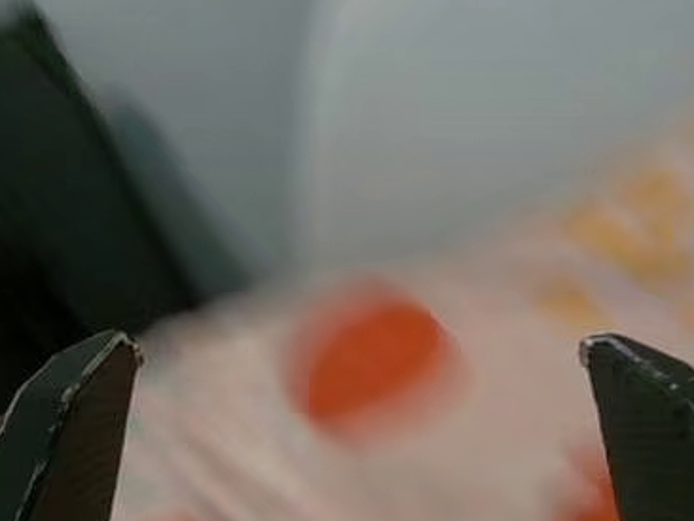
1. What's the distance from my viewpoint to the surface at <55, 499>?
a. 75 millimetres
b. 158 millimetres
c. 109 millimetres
a. 75 millimetres
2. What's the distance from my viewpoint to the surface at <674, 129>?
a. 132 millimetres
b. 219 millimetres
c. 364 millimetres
c. 364 millimetres
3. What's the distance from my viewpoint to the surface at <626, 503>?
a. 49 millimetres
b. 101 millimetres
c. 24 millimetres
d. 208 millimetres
b. 101 millimetres
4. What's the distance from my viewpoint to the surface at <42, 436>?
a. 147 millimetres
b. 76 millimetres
b. 76 millimetres
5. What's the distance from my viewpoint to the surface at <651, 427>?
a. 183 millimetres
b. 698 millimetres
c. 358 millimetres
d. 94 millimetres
d. 94 millimetres
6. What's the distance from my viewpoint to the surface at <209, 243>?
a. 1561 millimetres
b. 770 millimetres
b. 770 millimetres
